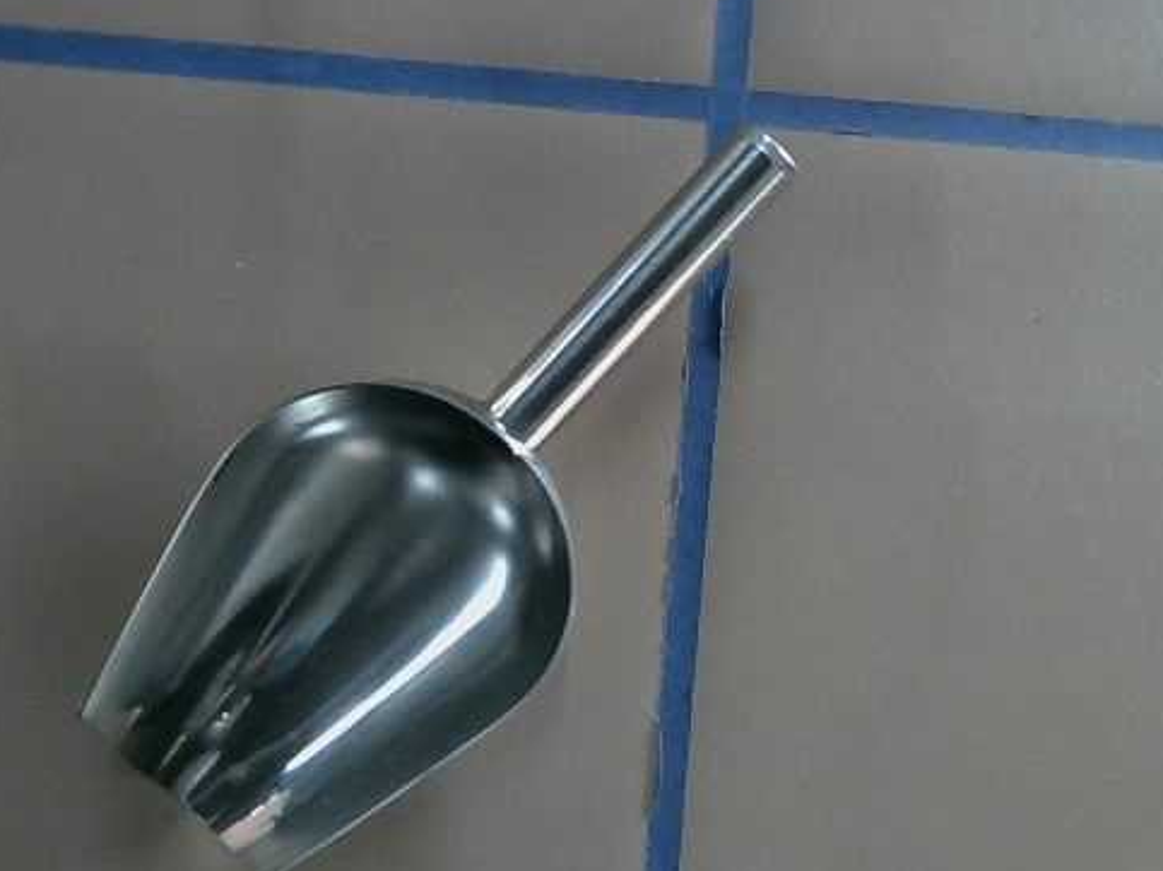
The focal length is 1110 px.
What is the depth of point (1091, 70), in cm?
32.0
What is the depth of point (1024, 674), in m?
0.325
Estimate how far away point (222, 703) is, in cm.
29.5
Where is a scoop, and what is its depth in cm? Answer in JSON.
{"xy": [357, 597], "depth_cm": 29.0}
